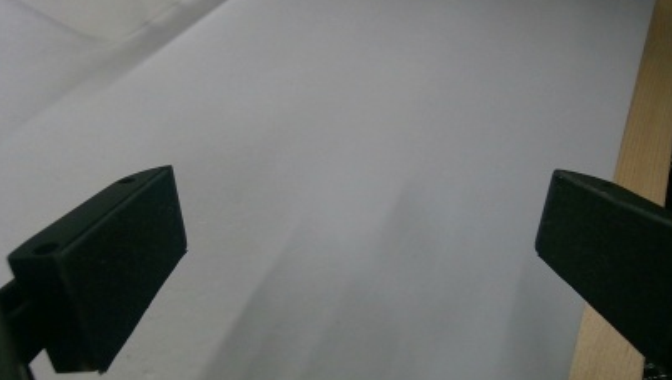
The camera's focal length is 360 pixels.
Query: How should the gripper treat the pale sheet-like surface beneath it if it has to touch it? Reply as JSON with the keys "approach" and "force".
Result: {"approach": "come down slowly and avoid scraping or dragging the fingertips", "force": "light"}
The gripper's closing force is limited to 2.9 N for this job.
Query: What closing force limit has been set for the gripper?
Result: The closing force limit is 2.9 N.
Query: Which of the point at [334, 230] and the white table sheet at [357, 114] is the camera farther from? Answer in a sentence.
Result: The white table sheet at [357, 114] is deeper.
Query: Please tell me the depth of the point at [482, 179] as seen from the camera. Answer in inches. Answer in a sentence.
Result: It's roughly 6.5in from the lens.
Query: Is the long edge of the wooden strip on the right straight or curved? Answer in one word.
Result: Straight
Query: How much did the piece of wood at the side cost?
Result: Can't tell from the photo.
